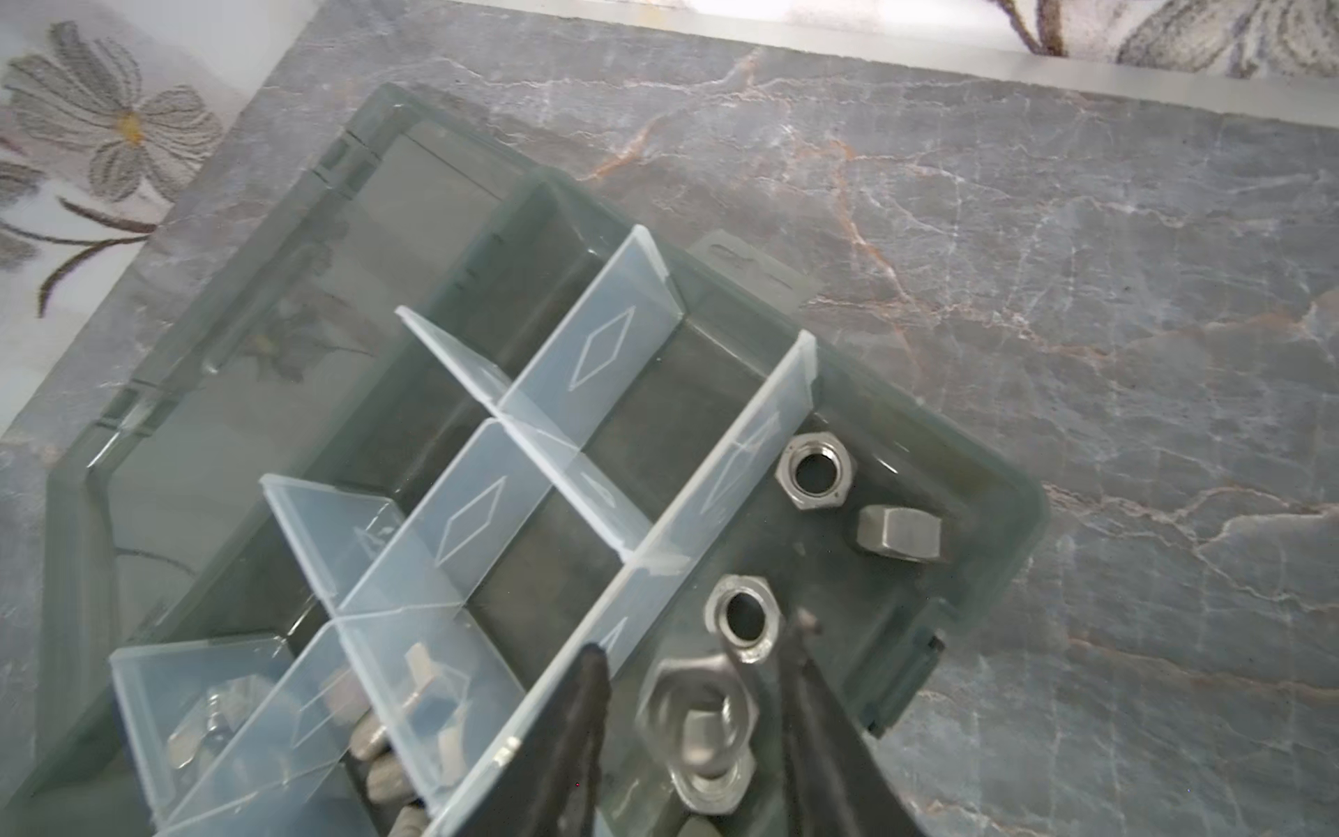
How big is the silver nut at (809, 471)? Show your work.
Actual size ≈ 2.7 cm
Opposite edges: (775, 475), (855, 466)
Size in pixels = √((855 − 775)² + (475 − 466)²) = 81 px
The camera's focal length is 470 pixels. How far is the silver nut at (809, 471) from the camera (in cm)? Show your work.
Distance from the camera = focal length × actual size ÷ size in pixels = 470 × 2.7 ÷ 81 = 15.7 cm
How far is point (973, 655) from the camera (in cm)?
14.7
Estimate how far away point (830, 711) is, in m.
0.075
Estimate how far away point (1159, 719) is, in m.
0.132
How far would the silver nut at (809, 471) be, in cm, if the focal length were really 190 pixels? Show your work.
Distance from the camera = focal length × actual size ÷ size in pixels = 190 × 2.7 ÷ 81 = 6.3 cm
